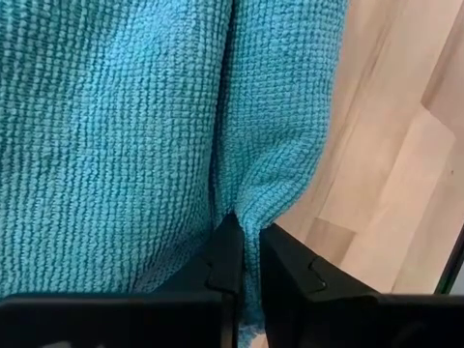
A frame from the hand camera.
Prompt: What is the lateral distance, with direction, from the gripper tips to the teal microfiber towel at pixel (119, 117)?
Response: I'd say 3.9 cm to the left.

